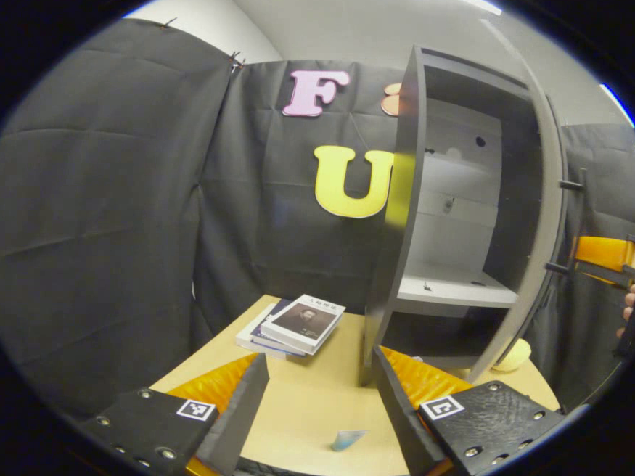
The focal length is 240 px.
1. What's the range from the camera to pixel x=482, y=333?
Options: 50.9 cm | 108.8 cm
50.9 cm
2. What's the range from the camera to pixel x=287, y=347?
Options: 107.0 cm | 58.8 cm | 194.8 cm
58.8 cm
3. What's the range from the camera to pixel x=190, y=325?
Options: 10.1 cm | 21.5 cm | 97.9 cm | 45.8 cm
97.9 cm
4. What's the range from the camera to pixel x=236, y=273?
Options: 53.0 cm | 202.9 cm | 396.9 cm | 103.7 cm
103.7 cm
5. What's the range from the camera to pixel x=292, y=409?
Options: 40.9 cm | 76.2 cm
40.9 cm
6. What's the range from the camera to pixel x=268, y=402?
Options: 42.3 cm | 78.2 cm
42.3 cm
